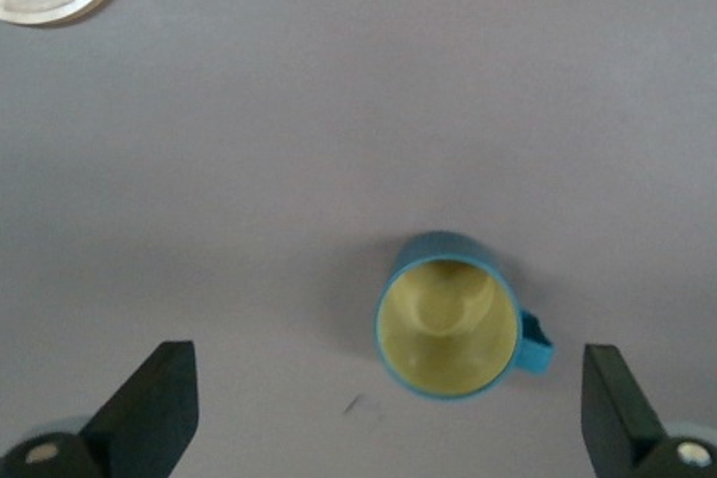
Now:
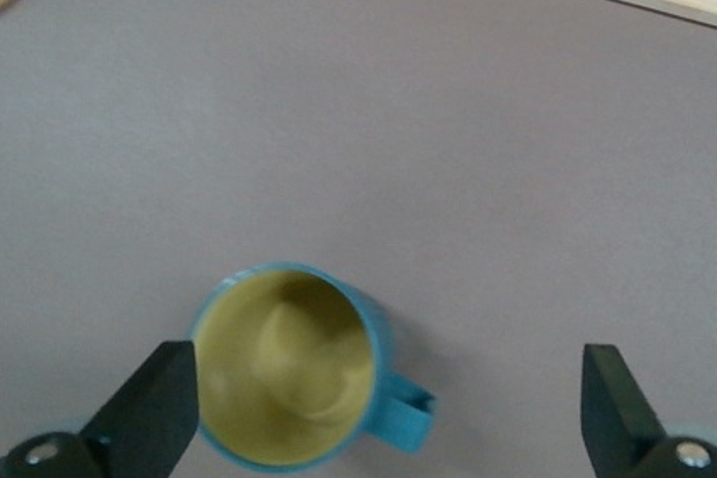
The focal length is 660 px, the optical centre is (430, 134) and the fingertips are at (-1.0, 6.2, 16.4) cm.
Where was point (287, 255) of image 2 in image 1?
[404, 213]
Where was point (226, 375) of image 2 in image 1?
[389, 326]
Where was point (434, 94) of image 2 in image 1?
[519, 66]
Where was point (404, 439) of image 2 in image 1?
[537, 366]
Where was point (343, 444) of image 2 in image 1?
[498, 377]
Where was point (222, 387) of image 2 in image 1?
[389, 335]
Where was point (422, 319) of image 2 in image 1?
[519, 254]
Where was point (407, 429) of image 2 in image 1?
[539, 360]
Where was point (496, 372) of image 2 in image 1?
[580, 290]
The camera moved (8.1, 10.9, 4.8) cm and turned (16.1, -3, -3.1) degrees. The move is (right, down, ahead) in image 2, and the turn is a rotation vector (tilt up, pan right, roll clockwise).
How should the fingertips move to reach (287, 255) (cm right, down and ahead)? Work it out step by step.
In image 1: (404, 213)
Lens distortion: small
With the camera's turn undone = (404, 213) rotated by (-16.1, 3, 3.1) degrees = (428, 412)
Shift in y = 412 - 255 = 157 px
Pixels from centre = 412 - 134 = 278 px
Depth = (focal length * move down - pixels from centre * move ahead) / shift = (660 * 10.9 - 278 * 4.8) / 157 = (7194 - 1334.4) / 157 = 5859.6 / 157 = 37.3 cm
Right of the camera = (x - centre x) * depth / focal length = (287 - 430) * 37.3 / 660 = -8.1 cm
Down from the camera = (y - centre y) * depth / focal length = (255 - 134) * 37.3 / 660 = 6.8 cm
From the fingertips = (right, down, depth) - fingertips = (-8.1, 6.8, 37.3) - (-1.0, 6.2, 16.4) = (-7.1, 0.6, 20.9) cm
Between the fingers? no
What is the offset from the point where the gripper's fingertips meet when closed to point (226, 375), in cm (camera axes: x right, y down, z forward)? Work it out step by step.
In image 1: (389, 326)
Lens distortion: small
With the camera's turn undone = (389, 326) rotated by (-16.1, 3, 3.1) degrees = (403, 549)
Shift in x = 403 - 226 = 177 px
Pixels from centre = 403 - 430 = -27 px
Depth = (focal length * move right - pixels from centre * move ahead) / shift = (660 * 8.1 - (-27) * 4.8) / 177 = (5346 - (-129.6)) / 177 = 5475.6 / 177 = 30.9 cm
Right of the camera = (x - centre x) * depth / focal length = (226 - 430) * 30.9 / 660 = -9.6 cm
Down from the camera = (y - centre y) * depth / focal length = (375 - 134) * 30.9 / 660 = 11.3 cm
From the fingertips = (right, down, depth) - fingertips = (-9.6, 11.3, 30.9) - (-1.0, 6.2, 16.4) = (-8.6, 5.1, 14.5) cm
Between the fingers? no
